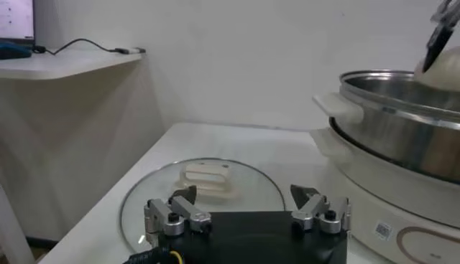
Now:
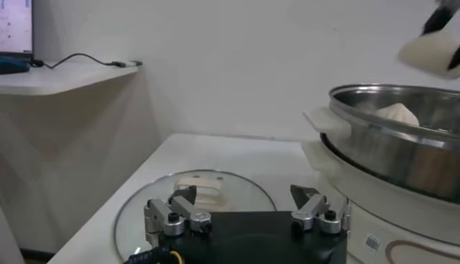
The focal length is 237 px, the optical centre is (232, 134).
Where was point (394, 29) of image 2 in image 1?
[406, 14]
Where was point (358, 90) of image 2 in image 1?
[369, 76]
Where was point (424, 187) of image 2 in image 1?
[440, 172]
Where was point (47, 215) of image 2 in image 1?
[52, 204]
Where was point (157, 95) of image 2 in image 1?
[160, 83]
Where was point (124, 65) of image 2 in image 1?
[127, 52]
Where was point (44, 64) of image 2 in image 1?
[46, 50]
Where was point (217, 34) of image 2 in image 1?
[222, 20]
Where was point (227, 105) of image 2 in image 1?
[232, 94]
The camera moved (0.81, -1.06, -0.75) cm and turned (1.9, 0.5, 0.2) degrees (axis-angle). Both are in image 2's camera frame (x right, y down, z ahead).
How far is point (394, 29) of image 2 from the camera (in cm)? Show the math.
Same point in image 1: (406, 14)
Lens distortion: small
With the camera's turn undone = (406, 14) rotated by (-1.9, -0.5, -0.2) degrees = (400, 24)
Disparity in x = 400 − 394 = 6 px, too small to triangulate
Depth by eye ≈ 58.2 cm
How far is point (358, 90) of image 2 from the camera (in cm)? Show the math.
Same point in image 1: (369, 76)
Lens distortion: small
With the camera's turn undone = (369, 76) rotated by (-1.9, -0.5, -0.2) degrees = (365, 84)
Disparity in x = 365 − 358 = 7 px, too small to triangulate
Depth by eye ≈ 44.6 cm
